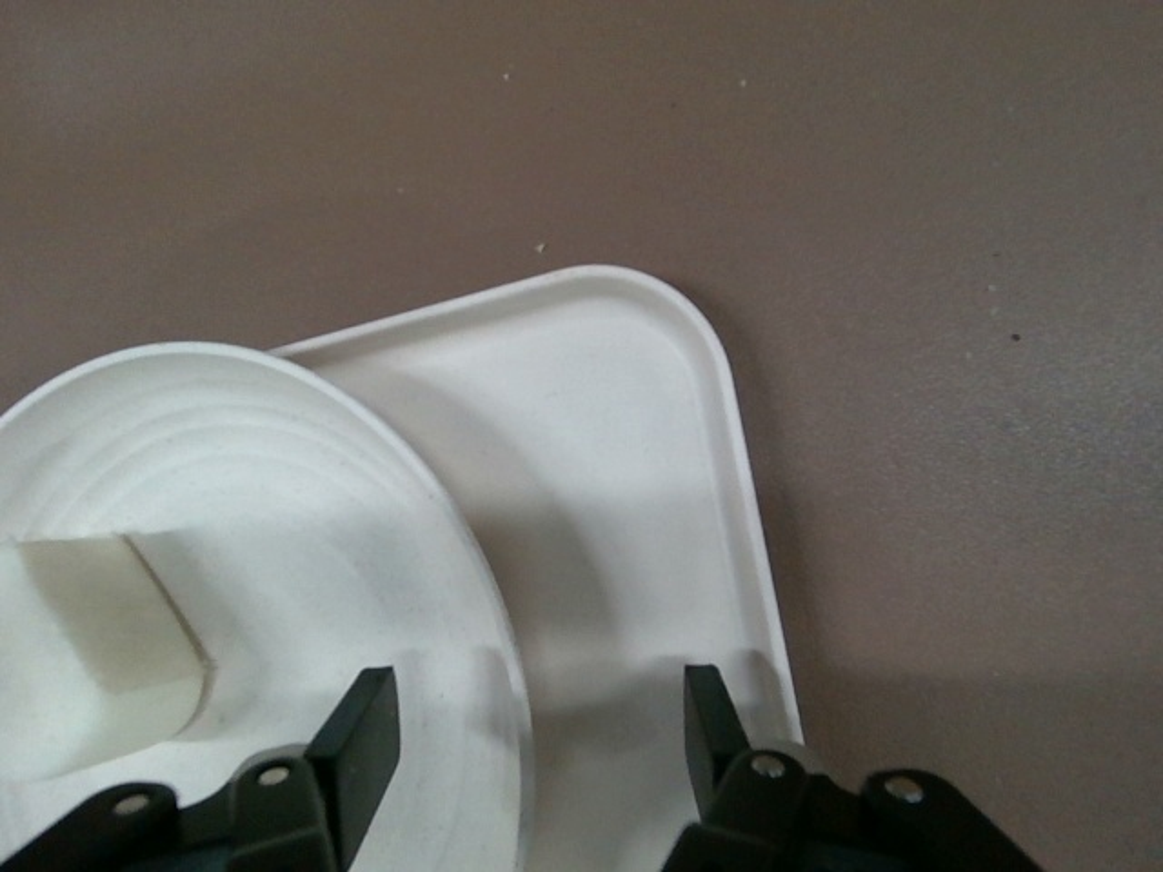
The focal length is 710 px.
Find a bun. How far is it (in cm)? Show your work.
Location: (102, 636)
Edge pixels: (105, 536), (105, 760)
Span in pixels = 760 - 536 = 224 px
True span: about 5.8 cm
Depth = focal length * true span / span in pixels = 710 * 5.8 / 224 = 18.4 cm
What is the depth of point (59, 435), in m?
0.19
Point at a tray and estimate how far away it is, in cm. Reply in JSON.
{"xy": [635, 456], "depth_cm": 16.5}
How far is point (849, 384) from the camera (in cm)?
15.9
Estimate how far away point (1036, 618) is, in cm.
14.5
